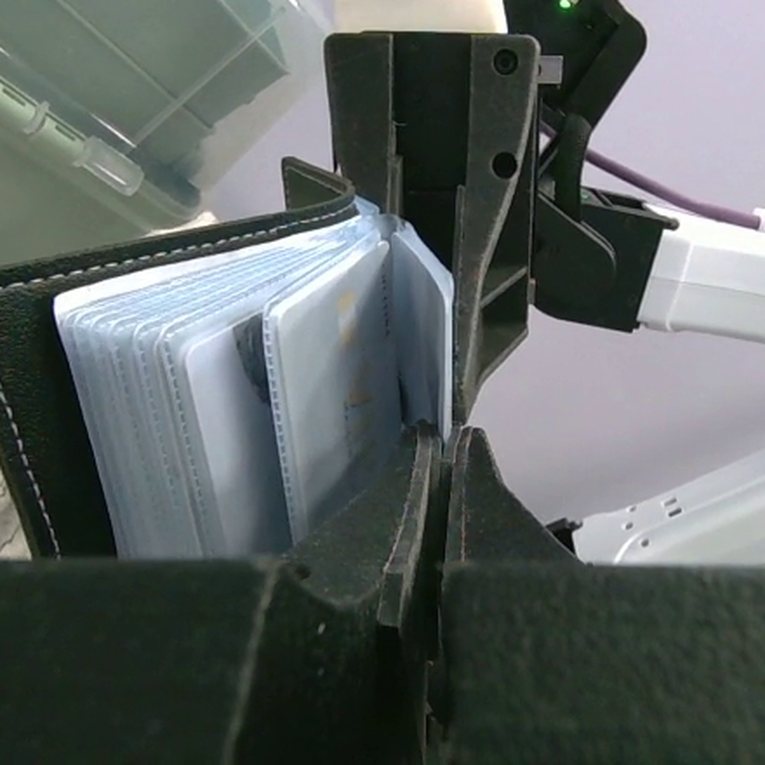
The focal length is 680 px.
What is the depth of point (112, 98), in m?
0.271
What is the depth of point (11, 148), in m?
0.264
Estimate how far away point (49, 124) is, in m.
0.254
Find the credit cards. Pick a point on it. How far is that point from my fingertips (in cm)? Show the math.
Where the fingertips would meet: at (447, 442), depth ≈ 14.9 cm
Credit cards: at (325, 367), depth ≈ 12.7 cm
Forward = object depth − fingertip depth = 12.7 − 14.9 = -2.2 cm
Right of the fingertips ≈ -2.2 cm
Down from the fingertips ≈ -1.7 cm
Total distance = √(forward² + right² + down²) = √((-2.2)² + (-2.2)² + (-1.7)²) = 3.5 cm
